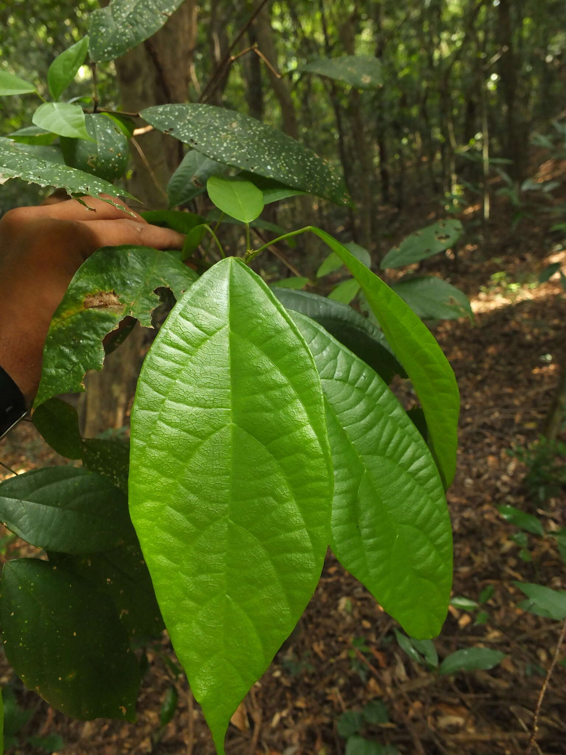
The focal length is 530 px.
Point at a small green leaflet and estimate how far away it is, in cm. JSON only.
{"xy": [383, 492], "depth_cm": 21.2}
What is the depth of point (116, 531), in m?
0.27
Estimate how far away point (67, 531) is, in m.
0.26
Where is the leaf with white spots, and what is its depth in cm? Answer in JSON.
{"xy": [247, 147], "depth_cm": 29.5}
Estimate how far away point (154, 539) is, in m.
0.16
